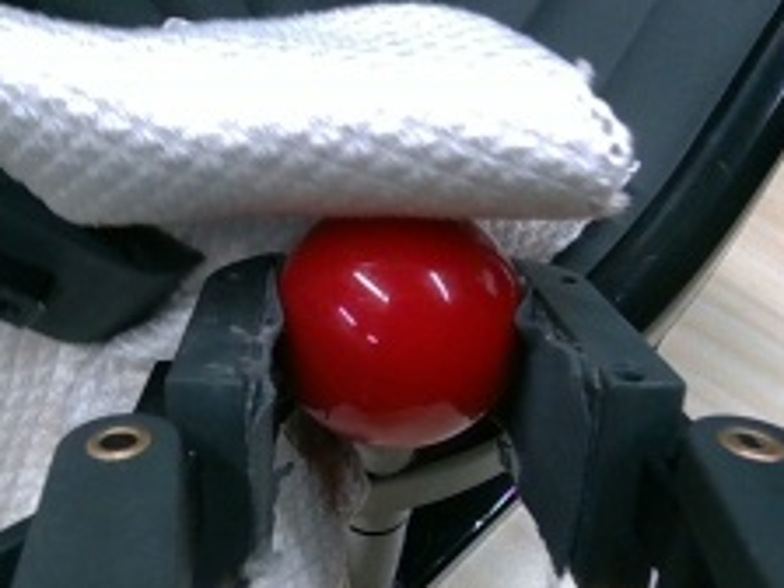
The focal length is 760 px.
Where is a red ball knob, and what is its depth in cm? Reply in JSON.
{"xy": [400, 285], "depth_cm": 8.2}
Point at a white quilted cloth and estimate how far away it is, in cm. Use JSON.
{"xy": [218, 131], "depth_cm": 8.7}
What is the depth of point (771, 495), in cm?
6.0
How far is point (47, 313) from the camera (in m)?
0.105
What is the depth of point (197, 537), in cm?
6.9
